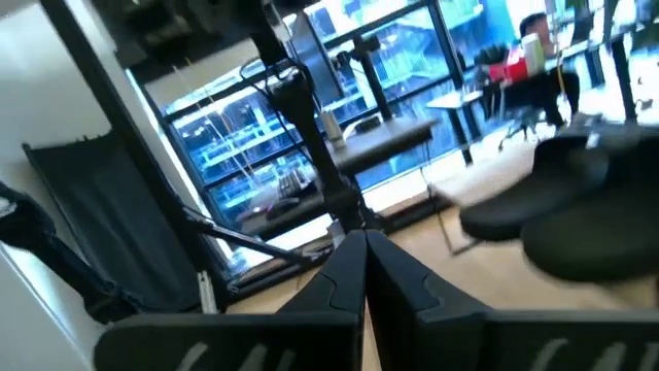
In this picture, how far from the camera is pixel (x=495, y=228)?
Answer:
About 33.0 centimetres
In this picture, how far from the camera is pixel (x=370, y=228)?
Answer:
About 81.1 centimetres
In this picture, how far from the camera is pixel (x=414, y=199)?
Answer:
About 90.2 centimetres
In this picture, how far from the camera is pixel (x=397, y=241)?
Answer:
About 76.4 centimetres
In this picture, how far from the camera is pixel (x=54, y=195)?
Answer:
About 245.8 centimetres
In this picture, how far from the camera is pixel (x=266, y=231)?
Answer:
About 108.6 centimetres
